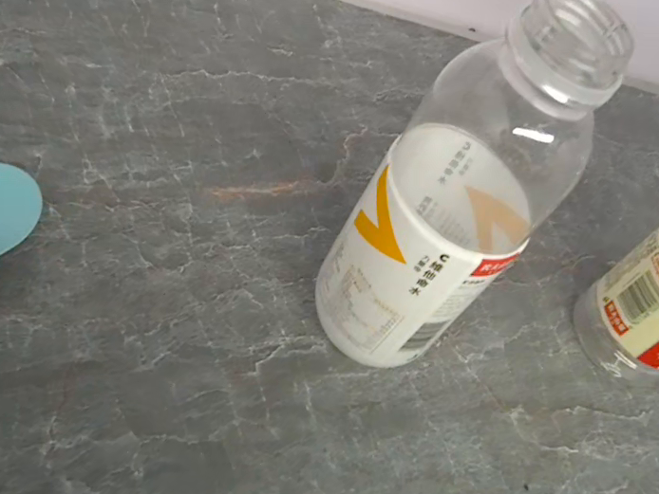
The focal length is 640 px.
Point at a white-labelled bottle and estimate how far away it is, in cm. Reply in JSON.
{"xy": [487, 157], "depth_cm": 22.1}
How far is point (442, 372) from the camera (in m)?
0.34
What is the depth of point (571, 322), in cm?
40.1
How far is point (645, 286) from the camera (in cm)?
34.1
